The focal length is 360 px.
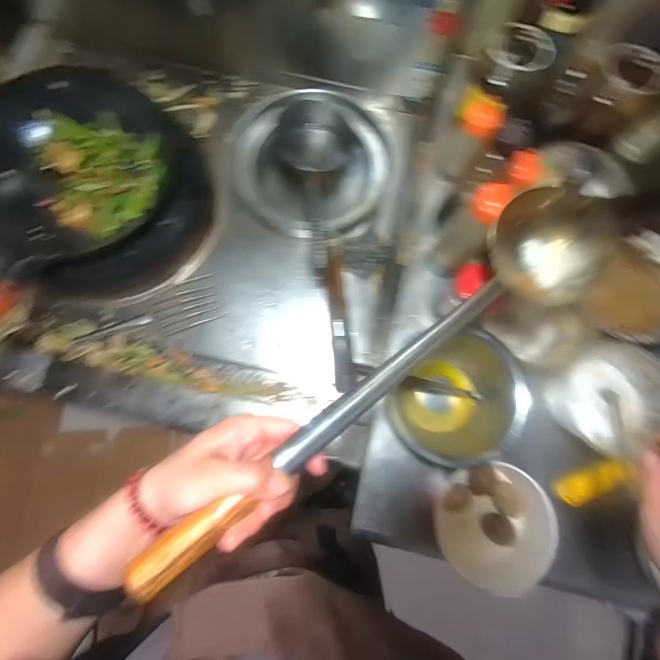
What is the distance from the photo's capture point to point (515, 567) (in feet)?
1.69

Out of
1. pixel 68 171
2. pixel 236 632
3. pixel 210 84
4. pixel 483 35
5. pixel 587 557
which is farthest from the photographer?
pixel 210 84

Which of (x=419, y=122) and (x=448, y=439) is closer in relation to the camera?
(x=448, y=439)

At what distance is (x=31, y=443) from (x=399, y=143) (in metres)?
1.60

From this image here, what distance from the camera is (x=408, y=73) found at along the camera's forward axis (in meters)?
0.77

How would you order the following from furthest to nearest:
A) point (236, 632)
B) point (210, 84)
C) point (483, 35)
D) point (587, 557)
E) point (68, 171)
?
point (210, 84) → point (68, 171) → point (483, 35) → point (587, 557) → point (236, 632)

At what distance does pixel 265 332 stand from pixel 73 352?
0.36 metres

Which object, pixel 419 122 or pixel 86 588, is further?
pixel 419 122

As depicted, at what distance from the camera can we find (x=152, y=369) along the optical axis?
678mm

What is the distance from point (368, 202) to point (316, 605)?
622 millimetres

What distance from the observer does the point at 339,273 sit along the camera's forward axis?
0.68m

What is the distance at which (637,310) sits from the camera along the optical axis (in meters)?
0.61

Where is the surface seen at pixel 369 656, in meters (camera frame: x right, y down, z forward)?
(0.026, 0.220, 0.245)

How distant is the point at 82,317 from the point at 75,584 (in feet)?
1.89

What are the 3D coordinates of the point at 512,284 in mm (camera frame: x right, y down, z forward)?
(193, -49, 385)

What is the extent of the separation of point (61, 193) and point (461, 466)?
2.756 ft

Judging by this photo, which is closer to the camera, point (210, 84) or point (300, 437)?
point (300, 437)

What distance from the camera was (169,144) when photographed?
2.257 ft

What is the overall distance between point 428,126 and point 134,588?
0.83m

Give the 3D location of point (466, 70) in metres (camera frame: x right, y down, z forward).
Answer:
(0.246, -0.468, 0.655)

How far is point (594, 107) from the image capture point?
0.59 metres

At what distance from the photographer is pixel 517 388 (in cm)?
51.6

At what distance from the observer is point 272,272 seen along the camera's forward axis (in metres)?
0.71
